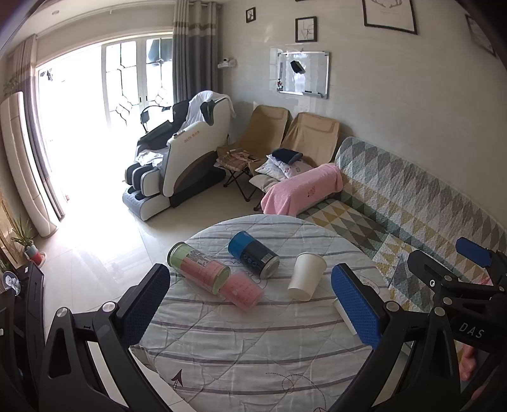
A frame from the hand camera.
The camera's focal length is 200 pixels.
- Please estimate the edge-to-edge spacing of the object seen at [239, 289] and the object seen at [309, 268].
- 5.5cm
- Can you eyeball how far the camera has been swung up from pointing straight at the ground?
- 55°
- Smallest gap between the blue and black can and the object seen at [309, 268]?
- 3.4cm
